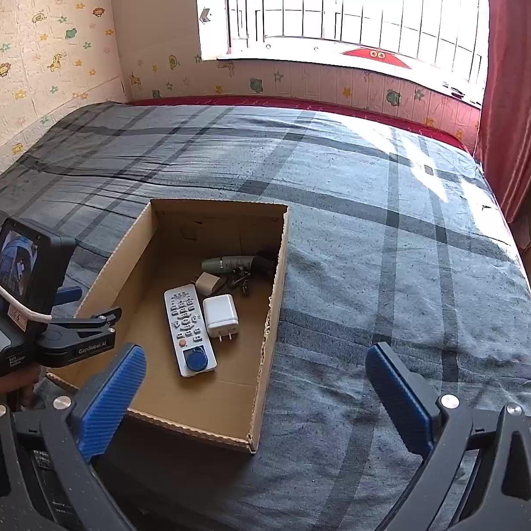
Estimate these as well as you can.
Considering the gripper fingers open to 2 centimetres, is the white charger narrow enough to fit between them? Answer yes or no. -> No.
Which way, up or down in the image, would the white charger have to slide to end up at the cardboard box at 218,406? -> Down.
